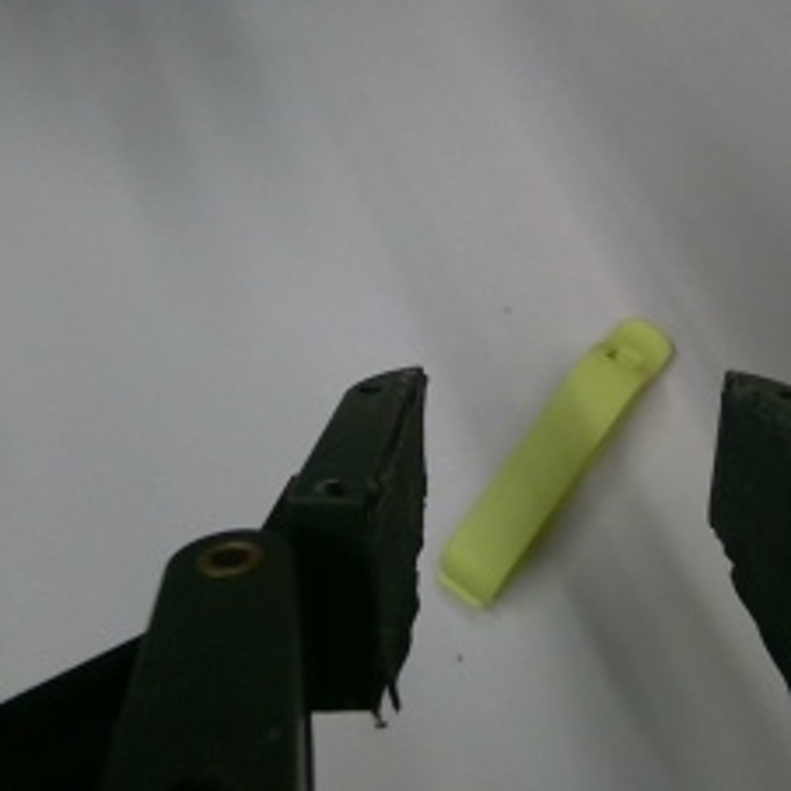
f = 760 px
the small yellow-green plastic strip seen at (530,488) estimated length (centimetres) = 6.9
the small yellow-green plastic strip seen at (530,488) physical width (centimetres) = 1.3
